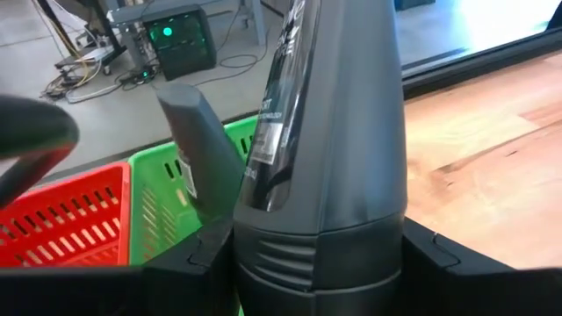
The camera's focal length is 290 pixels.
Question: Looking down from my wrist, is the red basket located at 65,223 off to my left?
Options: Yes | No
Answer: Yes

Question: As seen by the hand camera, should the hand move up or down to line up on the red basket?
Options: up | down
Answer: down

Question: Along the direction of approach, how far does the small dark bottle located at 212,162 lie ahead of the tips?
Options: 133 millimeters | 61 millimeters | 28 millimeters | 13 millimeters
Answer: 28 millimeters

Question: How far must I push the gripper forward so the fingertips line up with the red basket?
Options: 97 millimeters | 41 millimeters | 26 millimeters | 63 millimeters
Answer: 63 millimeters

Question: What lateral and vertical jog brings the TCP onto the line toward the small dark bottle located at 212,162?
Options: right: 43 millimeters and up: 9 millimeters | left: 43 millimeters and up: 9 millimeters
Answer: left: 43 millimeters and up: 9 millimeters

